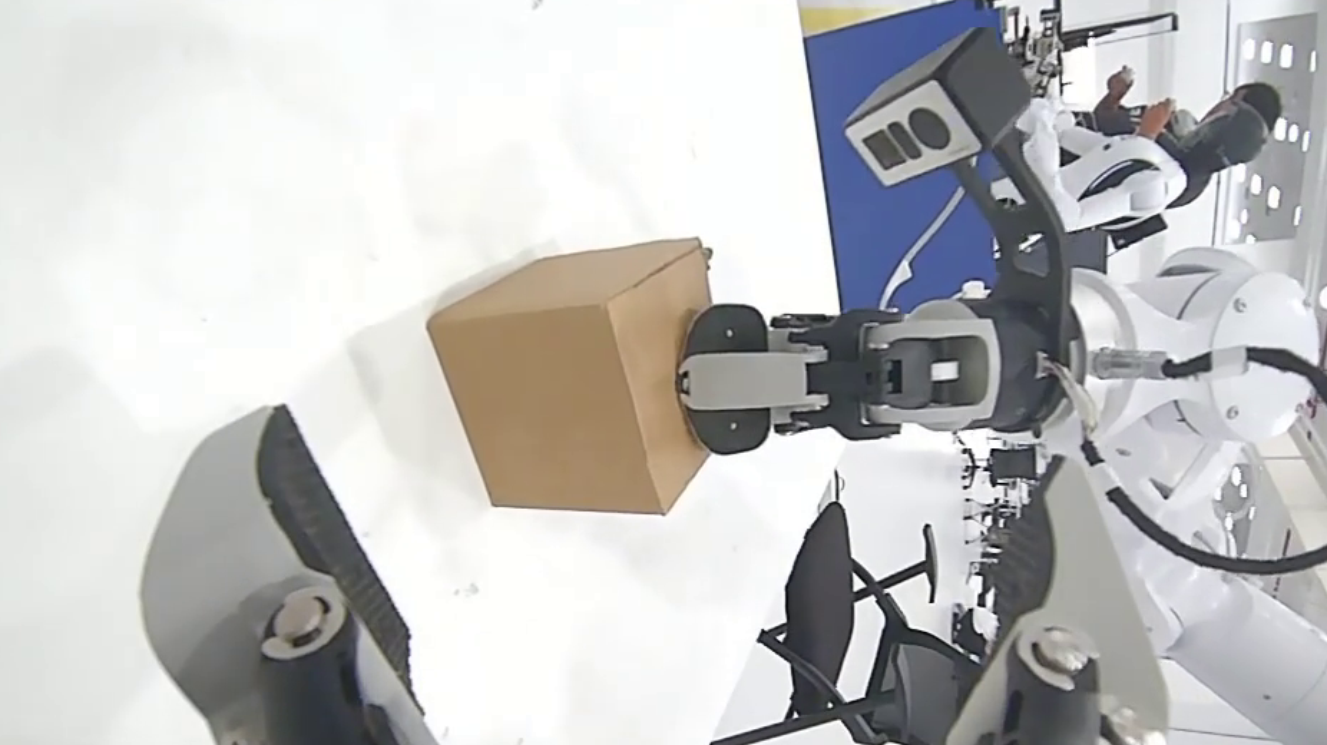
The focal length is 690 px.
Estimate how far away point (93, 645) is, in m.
0.158
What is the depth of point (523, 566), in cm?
30.2
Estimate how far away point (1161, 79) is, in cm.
521.7
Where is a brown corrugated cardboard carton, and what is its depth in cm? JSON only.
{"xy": [559, 361], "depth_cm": 23.9}
